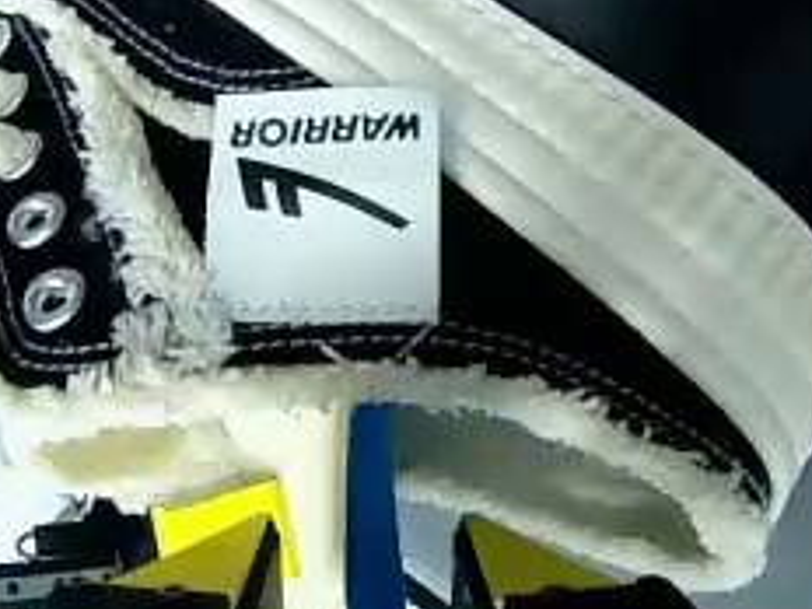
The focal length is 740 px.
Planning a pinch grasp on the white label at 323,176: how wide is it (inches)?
1.3 in
